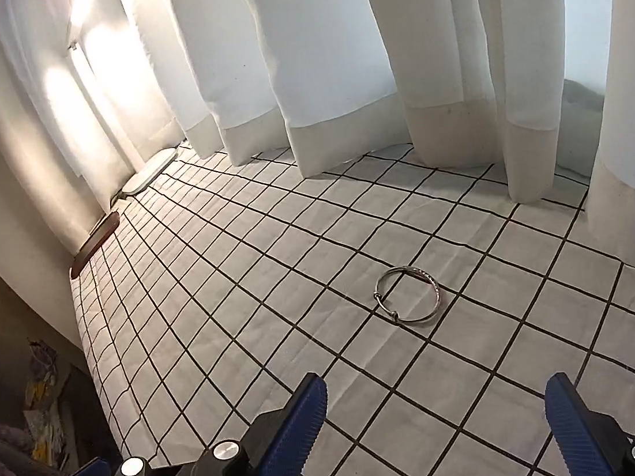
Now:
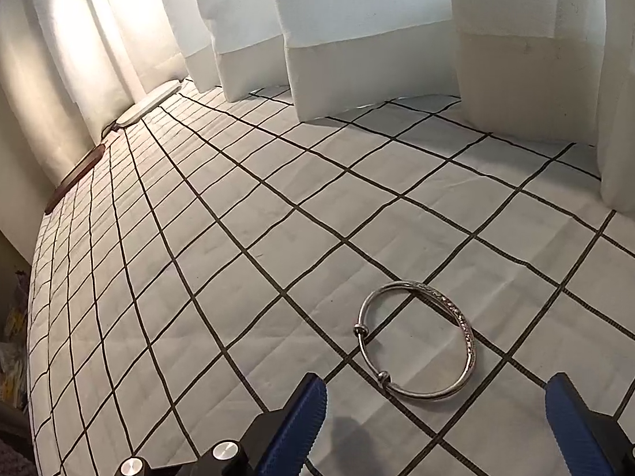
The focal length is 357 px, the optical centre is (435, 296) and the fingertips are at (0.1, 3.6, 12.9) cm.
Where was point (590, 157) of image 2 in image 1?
[502, 170]
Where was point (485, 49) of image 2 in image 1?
[423, 116]
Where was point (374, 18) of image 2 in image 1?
[349, 100]
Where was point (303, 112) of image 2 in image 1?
[305, 171]
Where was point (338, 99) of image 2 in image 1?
[330, 159]
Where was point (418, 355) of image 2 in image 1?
[411, 302]
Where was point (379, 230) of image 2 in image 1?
[377, 242]
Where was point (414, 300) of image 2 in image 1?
[404, 275]
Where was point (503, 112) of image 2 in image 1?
[442, 153]
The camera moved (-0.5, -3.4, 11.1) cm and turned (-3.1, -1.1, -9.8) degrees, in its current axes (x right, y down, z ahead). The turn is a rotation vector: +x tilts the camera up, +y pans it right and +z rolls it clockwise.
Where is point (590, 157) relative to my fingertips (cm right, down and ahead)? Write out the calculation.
Same point in image 1: (502, 170)
Lens distortion: too large to triangulate
Depth ≈ 18.6 cm
Right of the camera ≈ 9.2 cm
Down from the camera ≈ -8.3 cm
Offset = (right, down, depth) - fingertips = (9.2, -8.3, 18.6) - (0.1, 3.6, 12.9) = (9.1, -11.9, 5.7) cm
Between the fingers? no
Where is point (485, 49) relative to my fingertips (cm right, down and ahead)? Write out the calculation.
Same point in image 1: (423, 116)
Lens distortion: too large to triangulate
Depth ≈ 16.2 cm
Right of the camera ≈ 2.8 cm
Down from the camera ≈ -13.8 cm
Offset = (right, down, depth) - fingertips = (2.8, -13.8, 16.2) - (0.1, 3.6, 12.9) = (2.7, -17.4, 3.3) cm
Between the fingers? no
